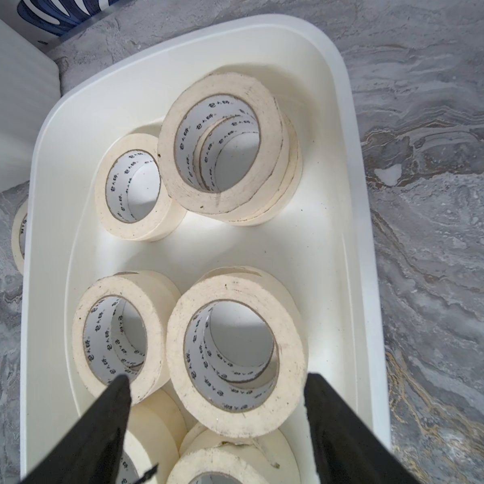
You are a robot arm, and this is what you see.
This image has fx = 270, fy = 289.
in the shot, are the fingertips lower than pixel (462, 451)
No.
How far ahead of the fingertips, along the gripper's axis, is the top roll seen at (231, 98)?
Close to 199 millimetres.
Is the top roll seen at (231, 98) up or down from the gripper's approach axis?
Go up.
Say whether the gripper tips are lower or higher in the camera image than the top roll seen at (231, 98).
In the camera image, the gripper tips appear lower than the top roll seen at (231, 98).
